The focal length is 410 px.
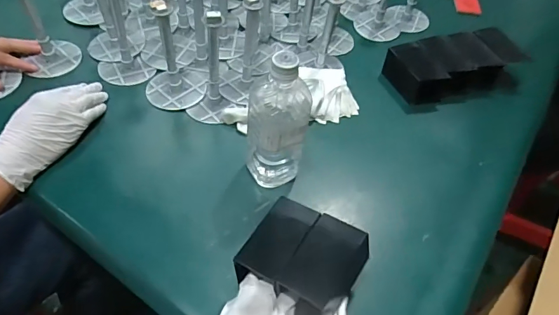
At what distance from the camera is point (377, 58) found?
792 mm

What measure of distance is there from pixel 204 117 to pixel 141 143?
102 mm

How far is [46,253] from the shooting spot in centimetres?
61.6

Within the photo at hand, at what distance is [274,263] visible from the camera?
1.447 feet

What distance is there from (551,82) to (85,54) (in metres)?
0.871

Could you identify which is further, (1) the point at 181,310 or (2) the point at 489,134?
(2) the point at 489,134

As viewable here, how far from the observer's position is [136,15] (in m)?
0.783

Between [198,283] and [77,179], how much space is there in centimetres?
23.8

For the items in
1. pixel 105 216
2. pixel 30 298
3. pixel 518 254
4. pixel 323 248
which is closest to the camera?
pixel 323 248

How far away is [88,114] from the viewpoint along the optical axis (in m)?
0.594

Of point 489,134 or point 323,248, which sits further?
point 489,134

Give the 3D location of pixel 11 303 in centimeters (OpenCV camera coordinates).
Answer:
(-39.0, 21.2, 60.0)

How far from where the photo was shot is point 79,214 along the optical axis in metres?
0.537

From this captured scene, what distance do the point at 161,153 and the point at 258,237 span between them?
260 mm

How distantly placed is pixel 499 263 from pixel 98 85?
1.297 metres

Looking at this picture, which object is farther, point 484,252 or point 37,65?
point 37,65

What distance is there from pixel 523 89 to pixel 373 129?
30.1cm

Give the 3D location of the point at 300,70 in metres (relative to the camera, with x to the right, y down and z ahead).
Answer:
(0.037, -0.149, 0.712)

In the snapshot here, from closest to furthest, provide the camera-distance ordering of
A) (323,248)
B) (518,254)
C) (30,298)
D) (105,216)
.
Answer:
(323,248)
(105,216)
(30,298)
(518,254)

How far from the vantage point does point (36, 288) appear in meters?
0.619

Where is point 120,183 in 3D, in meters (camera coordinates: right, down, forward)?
(-0.221, 0.036, 0.573)

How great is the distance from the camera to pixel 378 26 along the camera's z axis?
2.754ft

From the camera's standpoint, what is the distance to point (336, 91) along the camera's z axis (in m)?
0.704
